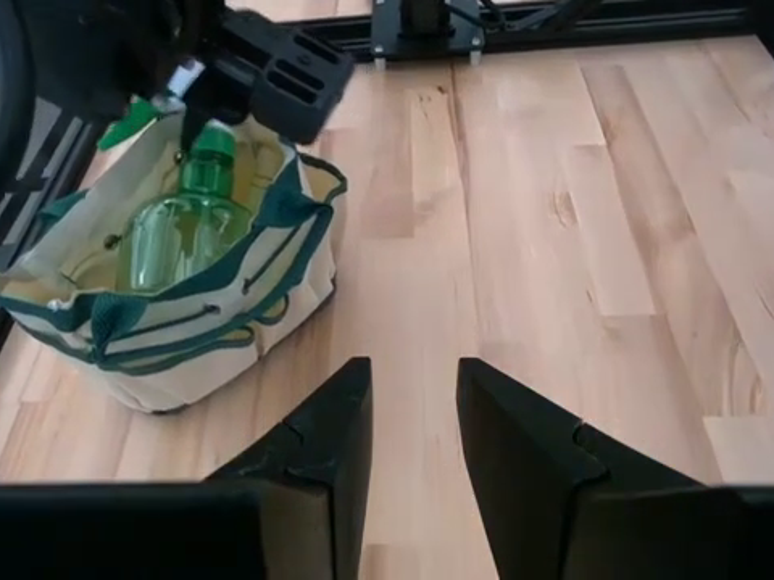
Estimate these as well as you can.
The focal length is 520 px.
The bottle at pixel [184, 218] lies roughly 9 in from the fingertips.
